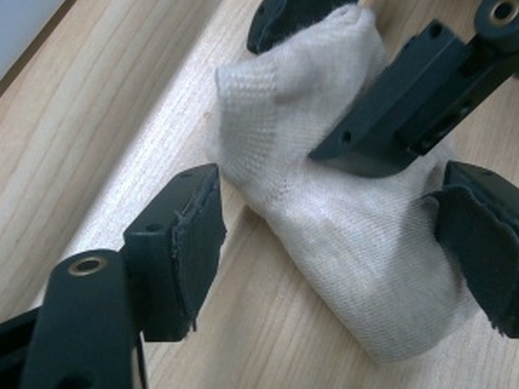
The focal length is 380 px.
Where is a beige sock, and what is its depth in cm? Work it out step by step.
Pixel: (346, 223)
Edge pixels: (270, 48), (441, 338)
Apparent span = sqrt((441 - 270)^2 + (338 - 48)^2) = 337 px
Real span ≈ 8.1 cm
Depth = focal length * real span / apparent span = 380 * 8.1 / 337 = 9.1 cm
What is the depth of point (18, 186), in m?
0.111
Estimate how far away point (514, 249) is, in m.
0.070
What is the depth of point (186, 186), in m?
0.086
